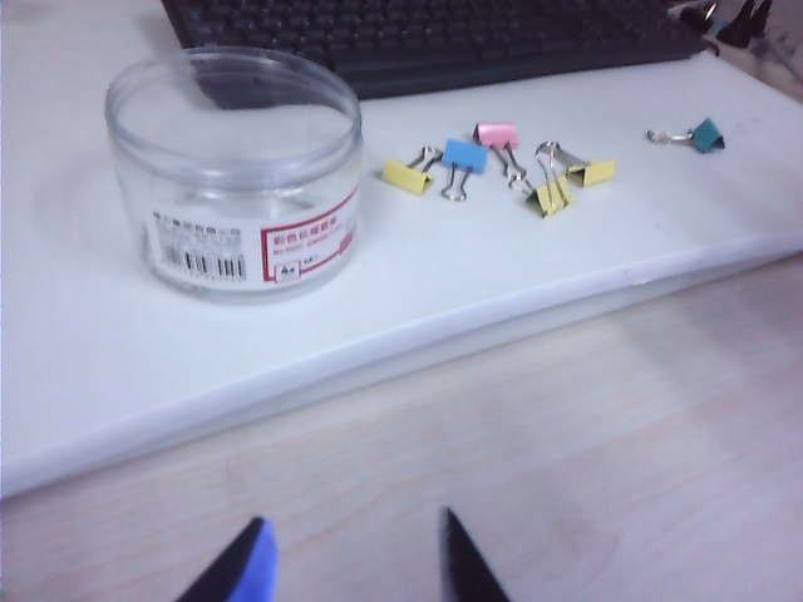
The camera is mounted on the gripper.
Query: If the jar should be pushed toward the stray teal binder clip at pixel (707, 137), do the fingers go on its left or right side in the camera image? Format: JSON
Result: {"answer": "left"}
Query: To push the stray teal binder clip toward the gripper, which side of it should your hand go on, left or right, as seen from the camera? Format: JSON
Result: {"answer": "right"}
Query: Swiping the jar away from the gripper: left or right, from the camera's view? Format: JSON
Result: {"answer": "left"}
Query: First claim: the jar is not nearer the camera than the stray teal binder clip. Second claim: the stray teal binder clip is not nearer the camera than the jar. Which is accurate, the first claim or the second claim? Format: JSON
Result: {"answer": "the second claim"}
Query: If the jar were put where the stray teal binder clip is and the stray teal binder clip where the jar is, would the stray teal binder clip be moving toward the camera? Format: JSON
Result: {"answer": "yes"}
